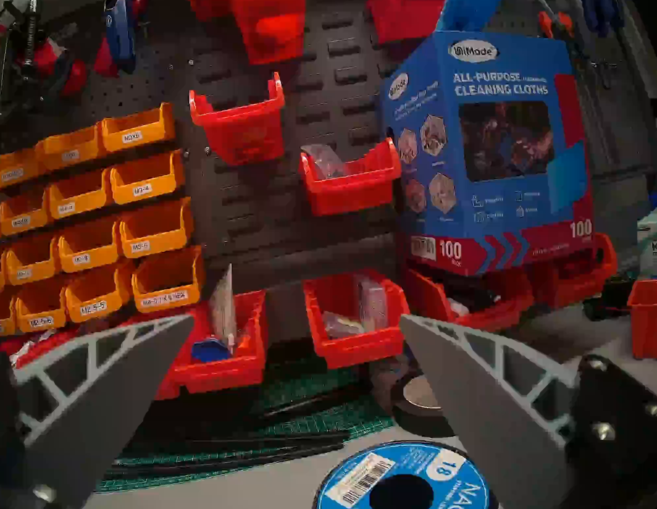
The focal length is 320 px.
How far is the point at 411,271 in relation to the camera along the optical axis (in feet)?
1.40

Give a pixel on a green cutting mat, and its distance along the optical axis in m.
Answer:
(285, 419), 0.400 m

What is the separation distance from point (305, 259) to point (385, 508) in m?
0.38

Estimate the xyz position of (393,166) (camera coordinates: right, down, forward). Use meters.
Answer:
(0.072, -0.094, 0.346)

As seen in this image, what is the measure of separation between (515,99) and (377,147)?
5.99 inches

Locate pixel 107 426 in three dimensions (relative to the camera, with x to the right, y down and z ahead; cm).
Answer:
(-5.1, 4.1, 6.5)

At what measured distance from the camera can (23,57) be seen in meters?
0.30

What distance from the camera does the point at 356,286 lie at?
1.387 ft

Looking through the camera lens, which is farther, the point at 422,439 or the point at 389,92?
the point at 389,92

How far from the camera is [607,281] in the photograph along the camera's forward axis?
1.624ft

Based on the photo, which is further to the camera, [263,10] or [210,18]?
[210,18]

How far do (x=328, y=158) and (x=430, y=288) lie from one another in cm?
19.2

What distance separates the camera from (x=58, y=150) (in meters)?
0.38

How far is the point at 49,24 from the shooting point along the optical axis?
420 millimetres

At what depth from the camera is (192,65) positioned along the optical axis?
1.513 feet

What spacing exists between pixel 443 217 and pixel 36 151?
0.55 m

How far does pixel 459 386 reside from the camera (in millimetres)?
84

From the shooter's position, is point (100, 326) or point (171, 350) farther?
point (100, 326)
